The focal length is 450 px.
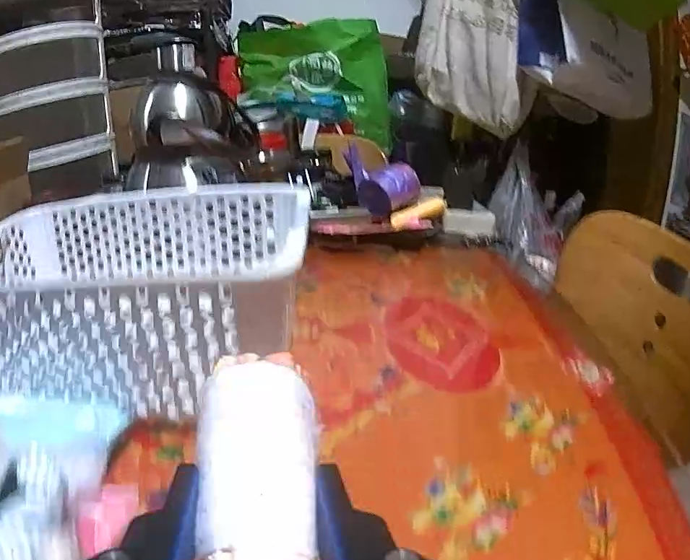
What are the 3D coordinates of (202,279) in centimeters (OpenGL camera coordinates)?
(-6.9, 0.1, -21.1)

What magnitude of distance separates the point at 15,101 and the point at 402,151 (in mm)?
916

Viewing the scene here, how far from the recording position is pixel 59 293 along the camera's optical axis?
20.8cm

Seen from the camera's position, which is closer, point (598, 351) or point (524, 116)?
point (598, 351)

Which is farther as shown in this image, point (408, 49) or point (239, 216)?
point (408, 49)

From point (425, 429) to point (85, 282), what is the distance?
237 millimetres

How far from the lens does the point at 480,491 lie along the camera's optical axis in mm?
243

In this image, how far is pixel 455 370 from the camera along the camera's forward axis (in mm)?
359

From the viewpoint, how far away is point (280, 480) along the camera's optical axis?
0.102 meters

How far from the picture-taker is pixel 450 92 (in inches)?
31.36

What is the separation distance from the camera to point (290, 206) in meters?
0.386

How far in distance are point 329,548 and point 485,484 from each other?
203 millimetres

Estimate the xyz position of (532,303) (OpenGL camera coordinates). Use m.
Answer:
(0.224, -0.019, -0.497)

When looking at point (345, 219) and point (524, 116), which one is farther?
point (524, 116)

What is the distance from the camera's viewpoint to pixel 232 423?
113mm

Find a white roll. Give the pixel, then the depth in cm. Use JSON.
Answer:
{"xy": [258, 476], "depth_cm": 10.1}

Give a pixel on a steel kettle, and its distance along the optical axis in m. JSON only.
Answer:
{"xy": [180, 133], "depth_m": 0.454}

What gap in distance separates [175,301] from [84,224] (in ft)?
0.836

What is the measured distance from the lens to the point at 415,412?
12.12 inches
